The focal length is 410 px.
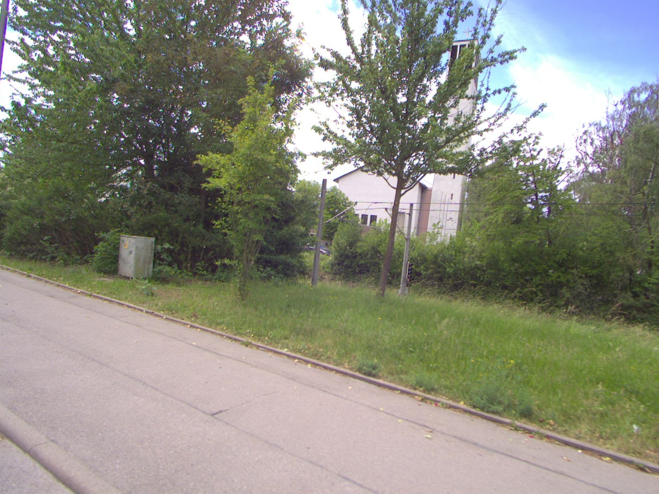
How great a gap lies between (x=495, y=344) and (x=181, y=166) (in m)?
14.7

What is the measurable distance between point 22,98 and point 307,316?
1291 cm

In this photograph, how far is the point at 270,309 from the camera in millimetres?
7632

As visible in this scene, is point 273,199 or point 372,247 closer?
point 273,199

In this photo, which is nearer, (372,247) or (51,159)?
(51,159)

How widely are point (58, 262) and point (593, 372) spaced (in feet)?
43.7

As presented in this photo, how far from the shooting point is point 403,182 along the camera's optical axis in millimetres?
9504

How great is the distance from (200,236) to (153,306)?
18.4ft

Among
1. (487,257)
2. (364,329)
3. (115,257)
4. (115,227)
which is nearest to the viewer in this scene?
(364,329)

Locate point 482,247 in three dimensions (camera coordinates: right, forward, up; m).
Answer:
(11.13, 29.06, -0.05)

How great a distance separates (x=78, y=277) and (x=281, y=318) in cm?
619

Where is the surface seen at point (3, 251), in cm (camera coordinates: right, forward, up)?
(-999, 1289, -14)

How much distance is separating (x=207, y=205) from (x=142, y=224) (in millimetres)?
3370

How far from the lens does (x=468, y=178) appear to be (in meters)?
9.01

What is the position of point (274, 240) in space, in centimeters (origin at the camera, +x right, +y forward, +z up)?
(-183, 1361, 22)

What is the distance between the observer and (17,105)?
13.4 meters

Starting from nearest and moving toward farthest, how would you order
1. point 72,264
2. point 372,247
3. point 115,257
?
point 115,257
point 72,264
point 372,247

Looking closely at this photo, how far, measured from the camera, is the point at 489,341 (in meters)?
6.15

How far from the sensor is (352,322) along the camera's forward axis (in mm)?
7012

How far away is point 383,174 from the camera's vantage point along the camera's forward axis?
409 inches

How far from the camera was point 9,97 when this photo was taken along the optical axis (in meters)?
13.0

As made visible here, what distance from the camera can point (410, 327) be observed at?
7037mm

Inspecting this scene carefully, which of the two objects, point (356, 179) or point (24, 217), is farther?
point (356, 179)
